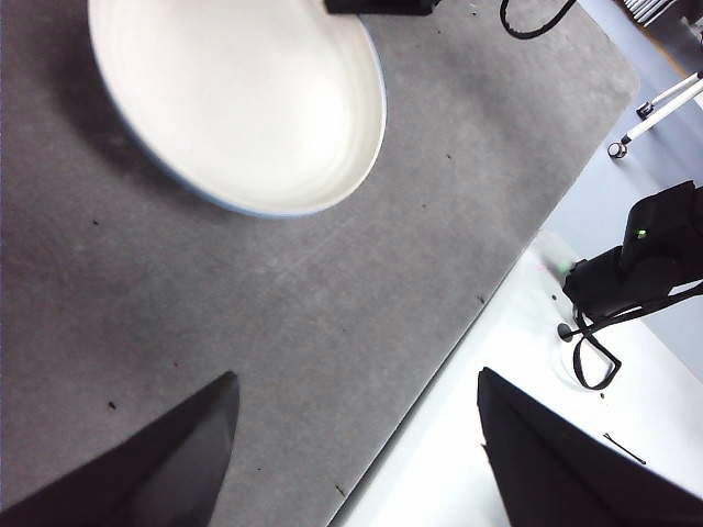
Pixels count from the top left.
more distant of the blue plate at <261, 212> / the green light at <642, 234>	green light
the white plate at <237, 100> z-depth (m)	0.416
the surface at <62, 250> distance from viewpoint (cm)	32.0
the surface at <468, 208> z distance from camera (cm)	51.6
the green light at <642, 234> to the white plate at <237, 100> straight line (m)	0.386
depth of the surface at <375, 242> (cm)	44.3
